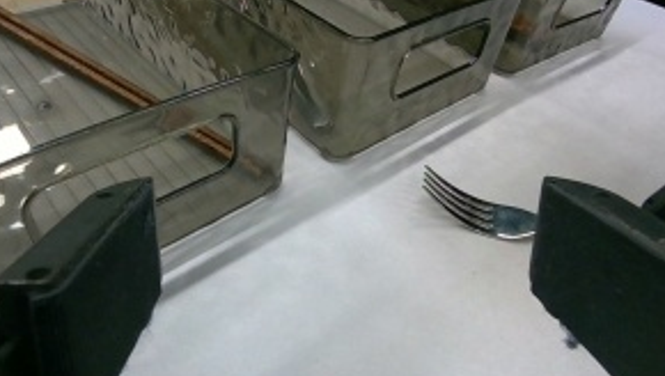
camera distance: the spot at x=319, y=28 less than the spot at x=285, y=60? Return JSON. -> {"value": false}
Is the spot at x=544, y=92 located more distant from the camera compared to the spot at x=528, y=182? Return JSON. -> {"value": true}
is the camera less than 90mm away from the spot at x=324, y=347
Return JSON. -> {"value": false}
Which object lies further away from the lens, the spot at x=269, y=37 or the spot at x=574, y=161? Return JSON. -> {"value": "spot at x=574, y=161"}
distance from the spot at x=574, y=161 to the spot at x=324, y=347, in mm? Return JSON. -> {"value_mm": 204}
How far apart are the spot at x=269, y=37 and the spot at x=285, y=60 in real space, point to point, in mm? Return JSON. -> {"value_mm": 22}
